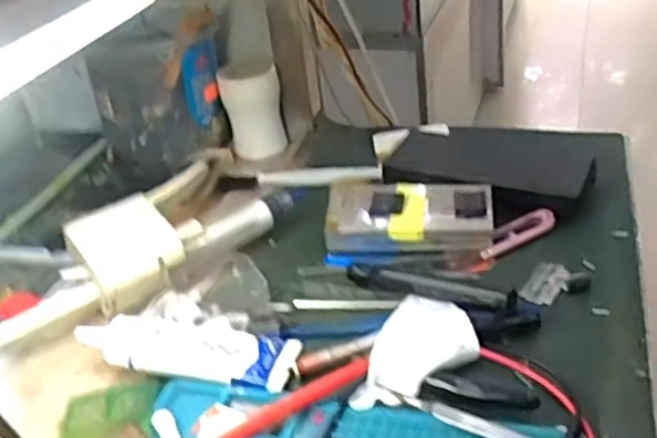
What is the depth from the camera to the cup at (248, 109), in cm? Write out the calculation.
Edges: (243, 62), (264, 159)
Real span across the line of sight: about 9.3 cm
Span in the image = sqrt((264 - 243)^2 + (159 - 62)^2) = 99 px
Focal length: about 750 px
Depth = focal length * real span / span in the image = 750 * 9.3 / 99 = 70.5 cm
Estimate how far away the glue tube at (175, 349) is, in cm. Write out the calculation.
Edges: (74, 330), (295, 363)
Real span across the line of sight: about 14.0 cm
Span in the image = sqrt((295 - 74)^2 + (363 - 330)^2) = 223 px
Depth = focal length * real span / span in the image = 750 * 14.0 / 223 = 47.1 cm
